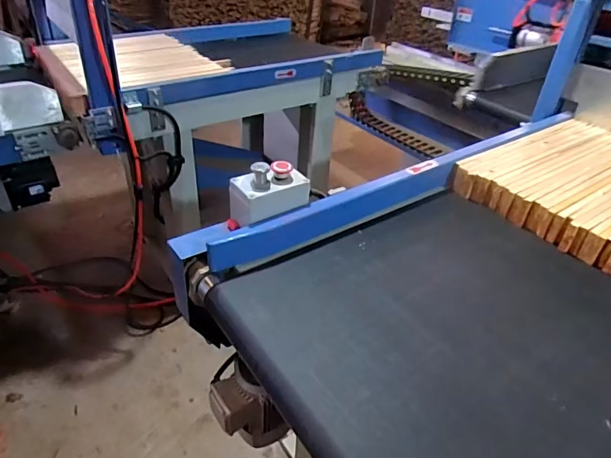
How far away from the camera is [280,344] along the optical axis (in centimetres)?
62.4

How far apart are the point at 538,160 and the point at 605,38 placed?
1160 mm

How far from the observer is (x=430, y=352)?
2.063 ft

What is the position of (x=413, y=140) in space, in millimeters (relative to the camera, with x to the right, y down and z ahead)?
(547, -451, 2235)

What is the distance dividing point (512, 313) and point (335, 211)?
13.27 inches

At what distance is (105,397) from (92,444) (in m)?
0.17

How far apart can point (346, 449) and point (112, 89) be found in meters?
1.04

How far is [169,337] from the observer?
5.526 feet

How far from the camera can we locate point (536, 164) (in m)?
0.99

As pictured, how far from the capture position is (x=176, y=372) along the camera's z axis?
1.57 meters

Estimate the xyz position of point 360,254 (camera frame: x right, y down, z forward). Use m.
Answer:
(0.097, 0.045, 0.790)

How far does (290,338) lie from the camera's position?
2.075 ft

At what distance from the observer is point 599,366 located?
622mm

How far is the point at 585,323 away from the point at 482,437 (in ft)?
0.92

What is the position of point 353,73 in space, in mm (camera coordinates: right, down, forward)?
(185, -601, 1685)

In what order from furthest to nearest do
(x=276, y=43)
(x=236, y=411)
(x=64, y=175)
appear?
(x=64, y=175)
(x=276, y=43)
(x=236, y=411)

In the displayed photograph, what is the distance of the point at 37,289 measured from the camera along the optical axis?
182.5 centimetres

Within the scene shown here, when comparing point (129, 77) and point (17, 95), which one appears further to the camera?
point (129, 77)

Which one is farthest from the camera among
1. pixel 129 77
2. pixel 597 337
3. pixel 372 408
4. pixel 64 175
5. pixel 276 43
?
pixel 64 175

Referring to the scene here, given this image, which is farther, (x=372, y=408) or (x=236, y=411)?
(x=236, y=411)

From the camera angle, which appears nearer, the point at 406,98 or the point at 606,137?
the point at 606,137

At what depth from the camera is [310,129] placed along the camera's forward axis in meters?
1.77

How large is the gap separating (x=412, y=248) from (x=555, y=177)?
38.8cm
